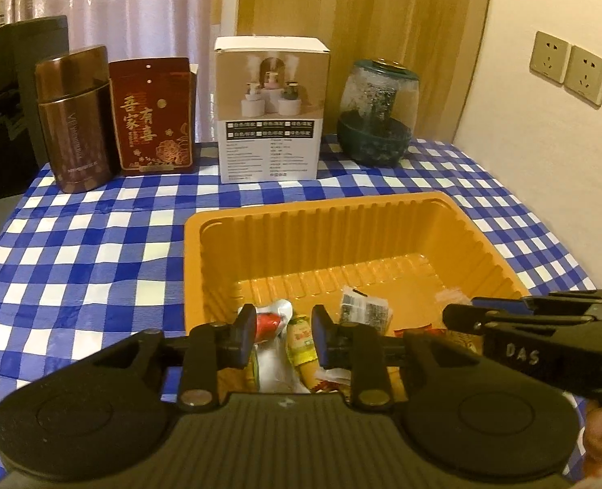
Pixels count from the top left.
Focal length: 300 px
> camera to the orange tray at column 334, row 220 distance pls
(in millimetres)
I'd say 282 mm.
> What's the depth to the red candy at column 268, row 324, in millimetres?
Looks like 210 mm.
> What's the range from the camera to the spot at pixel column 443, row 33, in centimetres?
44.2 cm, roughly.
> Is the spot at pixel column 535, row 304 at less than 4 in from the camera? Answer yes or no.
no
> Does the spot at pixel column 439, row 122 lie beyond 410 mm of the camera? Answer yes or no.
yes
